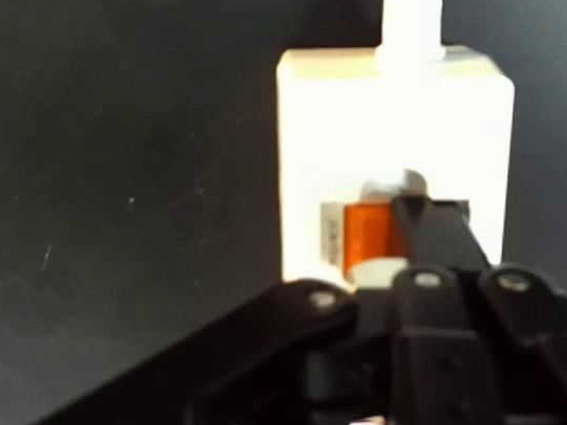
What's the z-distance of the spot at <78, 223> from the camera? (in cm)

21.2 cm from the camera.

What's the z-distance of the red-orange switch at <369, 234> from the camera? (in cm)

16.5 cm from the camera.

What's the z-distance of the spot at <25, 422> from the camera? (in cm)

23.8 cm from the camera.

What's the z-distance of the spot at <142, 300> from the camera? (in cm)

22.2 cm from the camera.

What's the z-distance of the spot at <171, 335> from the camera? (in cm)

22.7 cm from the camera.

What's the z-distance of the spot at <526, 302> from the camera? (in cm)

12.2 cm from the camera.

